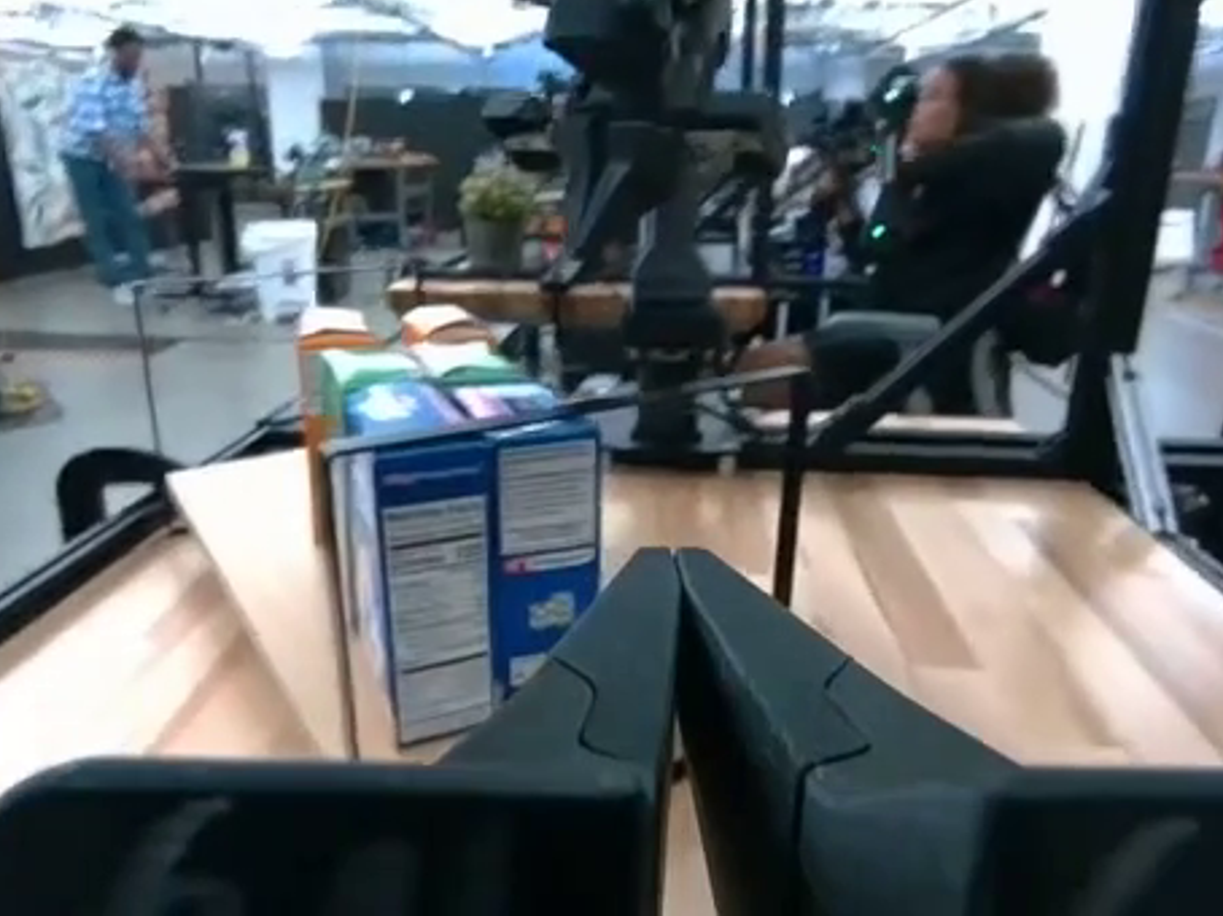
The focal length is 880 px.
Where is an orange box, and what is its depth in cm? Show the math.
Position in the image: (437, 324)
Edge pixels: (402, 325), (483, 325)
Size in the image = 483 - 402 = 81 px
Actual size ≈ 4.8 cm
Distance from the camera = focal length * actual size / size in the image = 880 * 4.8 / 81 = 52.1 cm
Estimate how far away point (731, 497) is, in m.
0.723
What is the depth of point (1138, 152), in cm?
66.7
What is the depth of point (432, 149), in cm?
503.8
